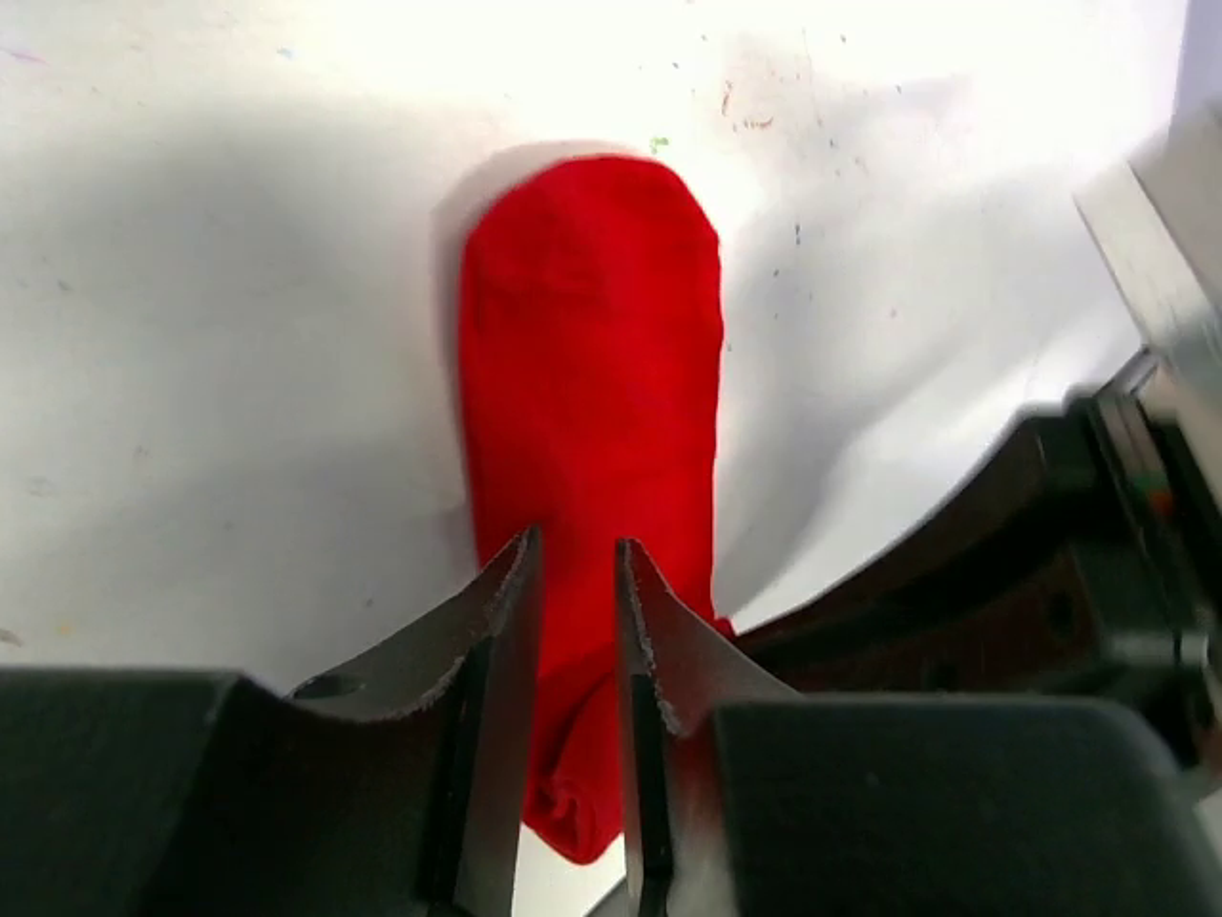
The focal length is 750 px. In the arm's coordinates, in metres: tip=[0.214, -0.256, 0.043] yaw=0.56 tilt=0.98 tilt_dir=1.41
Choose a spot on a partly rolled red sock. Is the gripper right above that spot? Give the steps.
Partly rolled red sock: pixel (594, 325)
Where the gripper would land: (480, 517)
Error right in the image ≈ 0.030 m
Error up in the image ≈ 0.044 m
Image right, in the arm's axes = (cos(yaw), sin(yaw)) = (cos(0.56), sin(0.56)) = (0.847, 0.531)
Image up, in the arm's axes = (-sin(yaw), cos(yaw)) = (-0.531, 0.847)
Move = error right × image right + error up × image up = 0.030 × (0.847, 0.531) + 0.044 × (-0.531, 0.847) = (0.002, 0.053) m
Goal = tip + move = (0.214, -0.256) + (0.002, 0.053) = (0.216, -0.203) m
Length of the move = √(0.002² + 0.053²) = 0.053 m
Lined up (within 0.02 m)? 0.053 ≥ 0.02, so no
